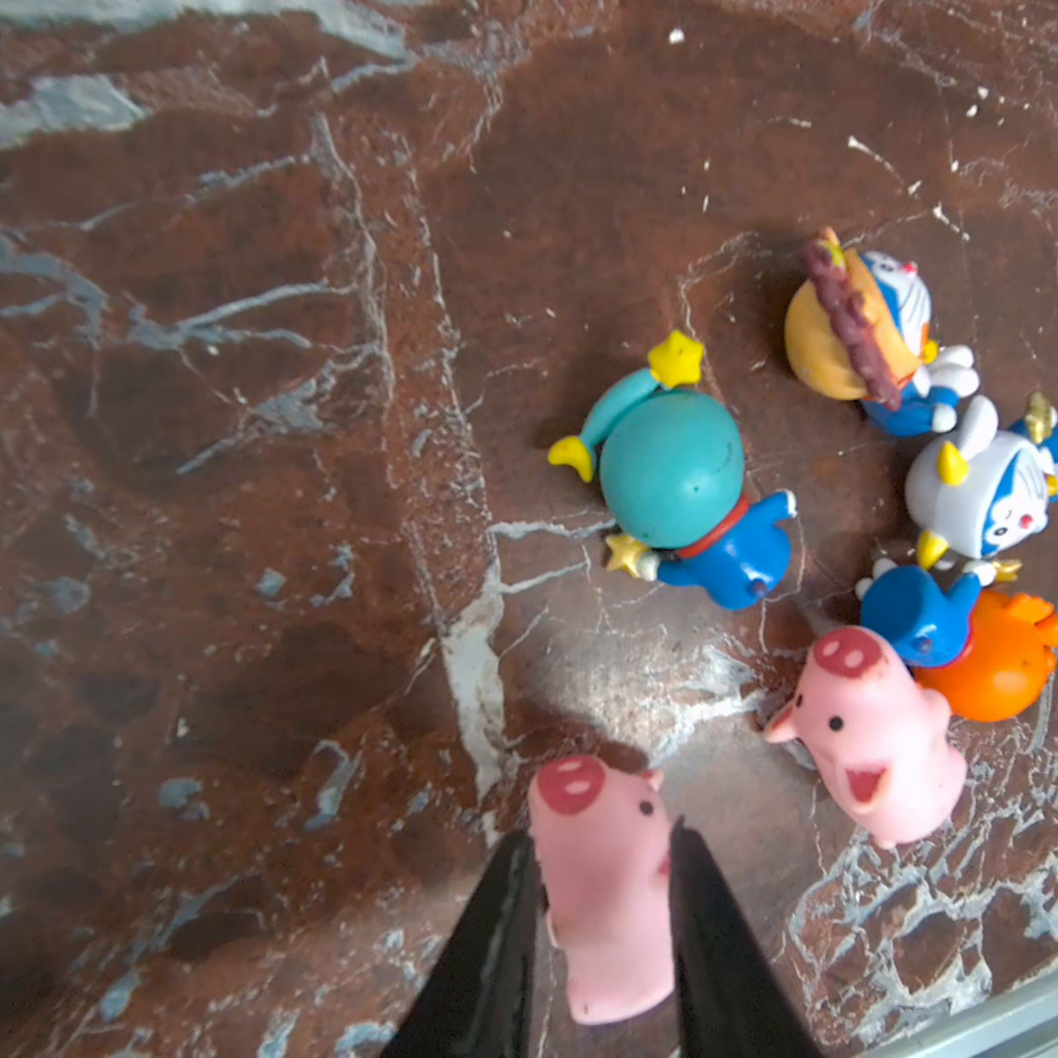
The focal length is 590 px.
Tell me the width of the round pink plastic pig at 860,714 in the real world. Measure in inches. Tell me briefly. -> The width of the round pink plastic pig at 860,714 is 1.1 inches.
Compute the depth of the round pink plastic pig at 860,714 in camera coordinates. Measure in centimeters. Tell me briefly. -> The distance from the camera to the round pink plastic pig at 860,714 is 12.3 centimeters.
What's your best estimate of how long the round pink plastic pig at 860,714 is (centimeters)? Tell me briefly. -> The actual length of the round pink plastic pig at 860,714 is close to 4.5 centimeters.
